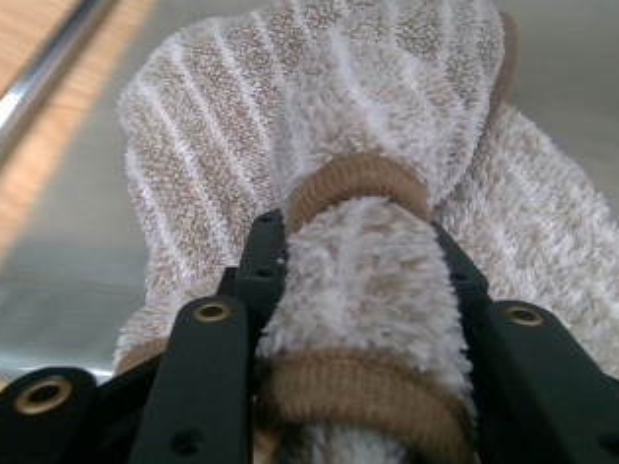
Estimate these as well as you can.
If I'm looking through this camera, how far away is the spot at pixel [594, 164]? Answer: That's 153 millimeters.
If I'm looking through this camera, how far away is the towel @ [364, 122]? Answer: That's 94 millimeters.
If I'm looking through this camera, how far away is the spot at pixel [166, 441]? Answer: That's 48 millimeters.
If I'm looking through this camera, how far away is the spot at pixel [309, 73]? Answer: That's 108 millimeters.
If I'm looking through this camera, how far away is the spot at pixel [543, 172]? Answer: That's 121 millimeters.
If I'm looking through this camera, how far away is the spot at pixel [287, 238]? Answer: That's 91 millimeters.
